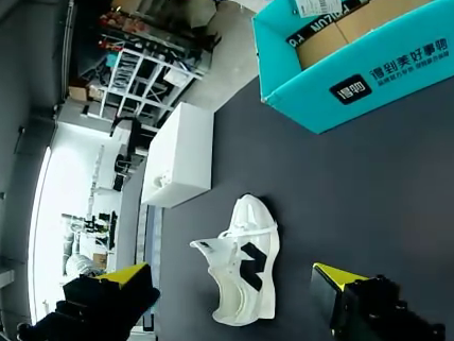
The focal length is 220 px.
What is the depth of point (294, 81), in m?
0.285
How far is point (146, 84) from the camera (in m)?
3.691
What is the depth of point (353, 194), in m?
0.338
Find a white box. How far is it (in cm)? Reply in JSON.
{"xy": [177, 176], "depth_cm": 66.4}
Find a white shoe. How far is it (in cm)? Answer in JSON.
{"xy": [241, 256], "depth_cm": 42.4}
